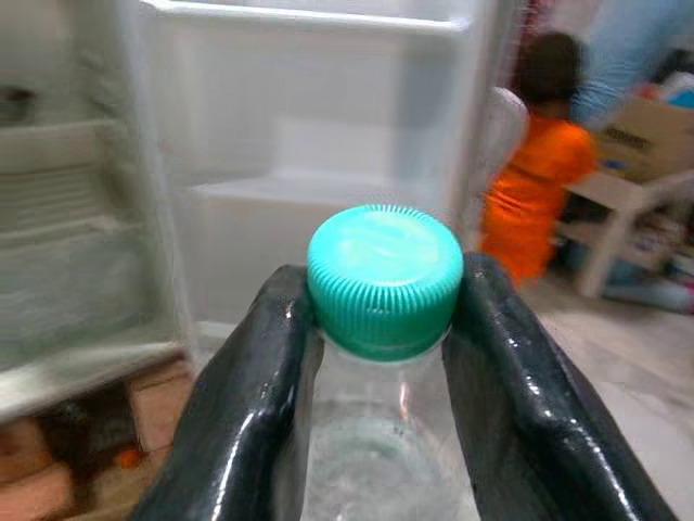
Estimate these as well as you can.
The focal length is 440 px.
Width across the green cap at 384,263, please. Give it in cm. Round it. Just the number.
3
